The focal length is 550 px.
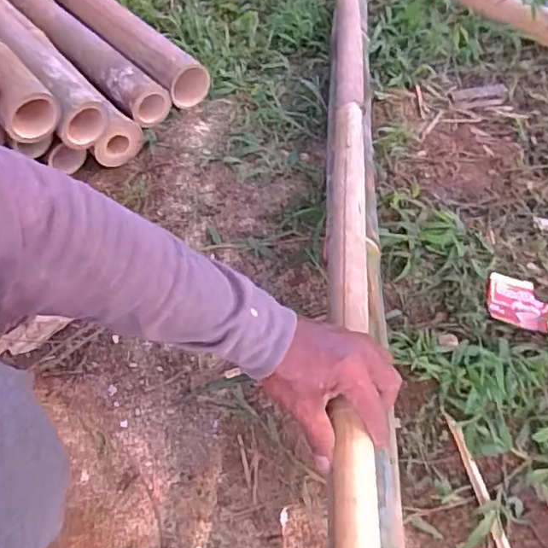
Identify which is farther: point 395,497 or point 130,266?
point 395,497

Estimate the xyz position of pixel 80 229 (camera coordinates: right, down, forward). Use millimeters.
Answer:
(-129, -30, 359)

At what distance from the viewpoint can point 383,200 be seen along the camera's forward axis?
85.1 cm

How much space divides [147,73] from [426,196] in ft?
1.729

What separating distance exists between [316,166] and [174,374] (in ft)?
1.372

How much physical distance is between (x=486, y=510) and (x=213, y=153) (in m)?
0.638

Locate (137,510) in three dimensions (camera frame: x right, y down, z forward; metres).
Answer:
(-0.151, 0.258, 0.612)

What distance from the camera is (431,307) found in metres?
0.765

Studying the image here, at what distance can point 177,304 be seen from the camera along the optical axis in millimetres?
404

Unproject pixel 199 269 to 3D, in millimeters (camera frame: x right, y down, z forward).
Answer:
(-59, -5, 425)

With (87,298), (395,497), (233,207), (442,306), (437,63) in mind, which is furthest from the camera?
(437,63)

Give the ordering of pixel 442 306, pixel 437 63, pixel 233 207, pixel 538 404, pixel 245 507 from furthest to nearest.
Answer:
pixel 437 63 > pixel 233 207 > pixel 442 306 > pixel 538 404 > pixel 245 507

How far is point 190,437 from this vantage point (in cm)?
66.0

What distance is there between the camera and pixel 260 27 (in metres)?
1.142

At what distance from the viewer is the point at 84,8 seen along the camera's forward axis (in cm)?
106.1

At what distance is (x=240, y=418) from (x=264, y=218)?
0.307 m

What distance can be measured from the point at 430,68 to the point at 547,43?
264 mm

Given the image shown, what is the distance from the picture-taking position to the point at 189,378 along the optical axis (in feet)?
2.290

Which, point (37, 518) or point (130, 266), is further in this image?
point (130, 266)

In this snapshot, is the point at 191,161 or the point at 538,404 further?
the point at 191,161

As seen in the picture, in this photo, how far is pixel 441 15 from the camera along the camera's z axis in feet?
3.707

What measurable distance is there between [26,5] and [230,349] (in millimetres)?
1030

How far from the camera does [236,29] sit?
1.164 meters
